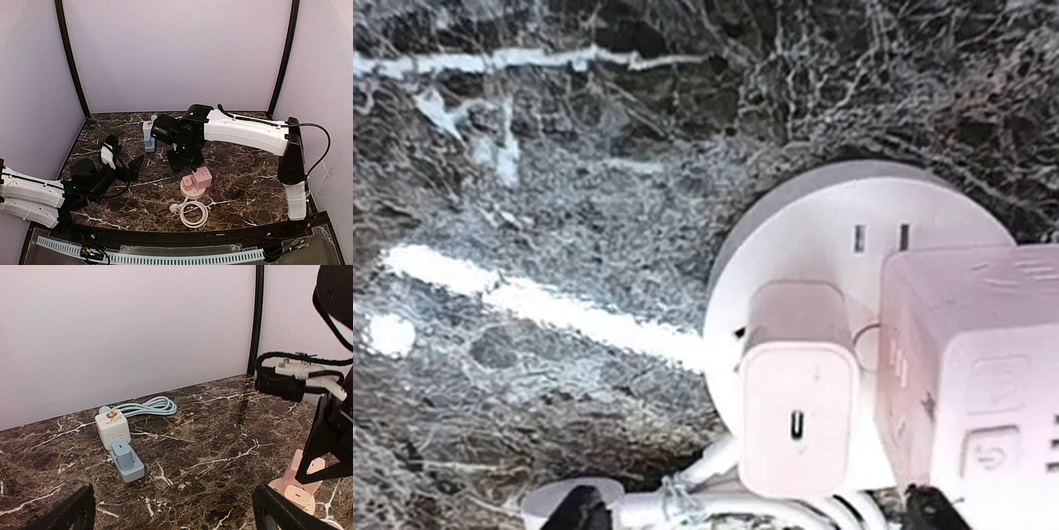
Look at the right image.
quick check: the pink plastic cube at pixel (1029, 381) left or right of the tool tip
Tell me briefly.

right

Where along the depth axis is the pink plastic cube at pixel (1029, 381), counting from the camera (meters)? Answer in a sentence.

The pink plastic cube at pixel (1029, 381) sits about 0.134 meters away.

